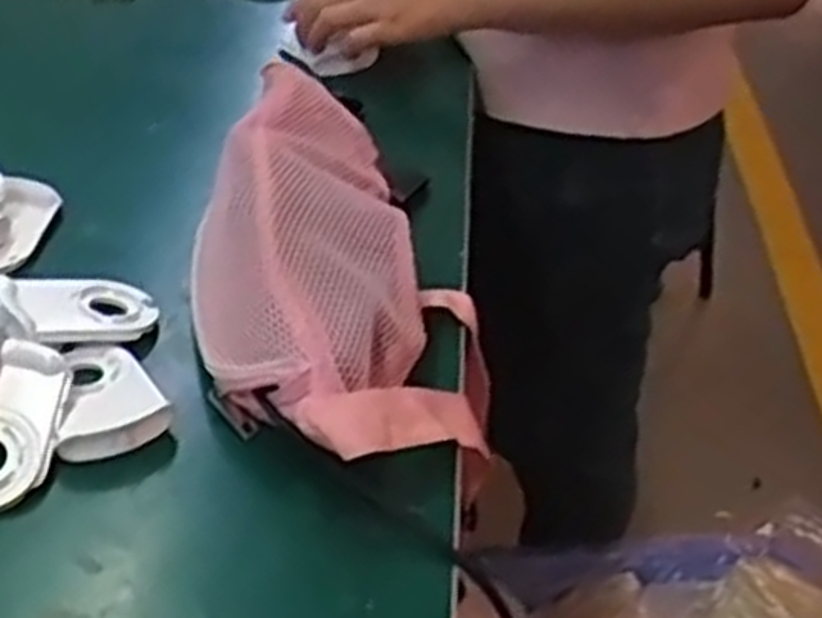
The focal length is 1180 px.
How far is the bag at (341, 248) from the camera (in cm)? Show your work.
Opposite edges: (318, 81), (321, 446)
Actual size ≈ 20.1 cm
Size in pixels = sqrt((321 - 318)^2 + (446 - 81)^2) = 365 px
Depth = focal length * actual size / size in pixels = 1180 * 20.1 / 365 = 65.0 cm
